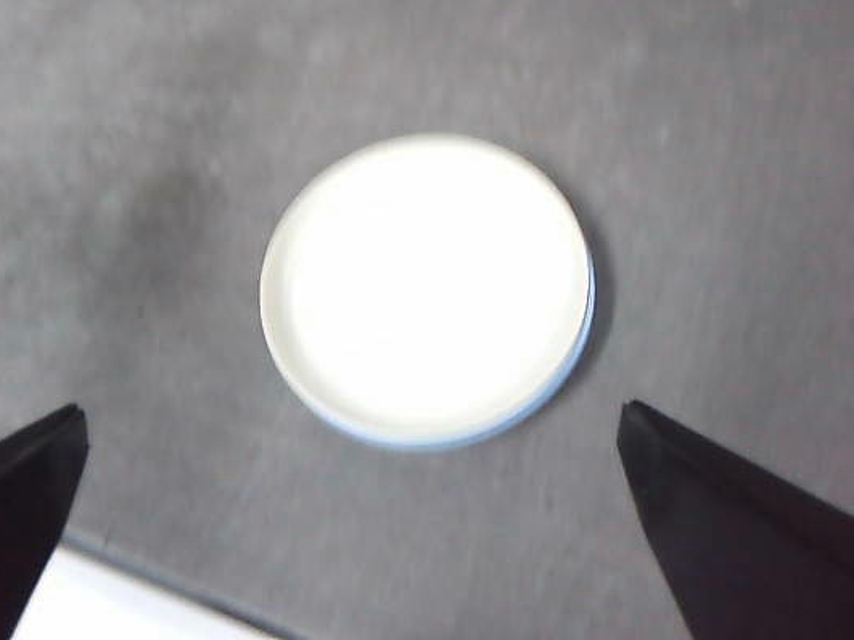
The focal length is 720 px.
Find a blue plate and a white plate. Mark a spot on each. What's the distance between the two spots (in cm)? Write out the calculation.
Blue plate: at (565, 367), depth ≈ 40.4 cm
White plate: at (423, 287), depth ≈ 47.4 cm
Gap across the image ≈ 8.3 cm
Depth gap = 47.4 - 40.4 = 7.0 cm
Total distance = √(gap across the image² + depth gap²) = √(8.3² + 7.0²) = 10.9 cm
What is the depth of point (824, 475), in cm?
35.7
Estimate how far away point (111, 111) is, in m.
0.658
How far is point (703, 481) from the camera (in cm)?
9.6
